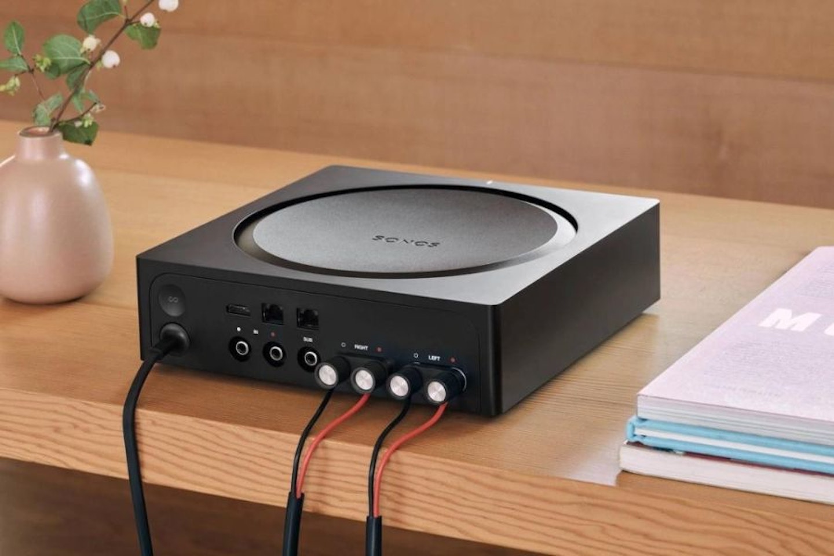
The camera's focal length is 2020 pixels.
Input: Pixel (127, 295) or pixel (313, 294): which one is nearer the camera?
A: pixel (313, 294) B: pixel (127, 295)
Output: A
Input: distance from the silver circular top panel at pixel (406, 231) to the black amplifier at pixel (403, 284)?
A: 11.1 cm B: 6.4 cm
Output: A
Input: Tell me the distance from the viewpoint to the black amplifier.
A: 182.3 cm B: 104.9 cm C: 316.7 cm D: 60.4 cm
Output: B
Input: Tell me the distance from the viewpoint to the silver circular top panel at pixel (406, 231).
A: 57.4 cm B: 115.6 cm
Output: B
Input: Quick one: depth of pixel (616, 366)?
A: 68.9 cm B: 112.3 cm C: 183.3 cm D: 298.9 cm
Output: B
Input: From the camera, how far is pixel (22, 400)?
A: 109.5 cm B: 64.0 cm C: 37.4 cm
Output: A
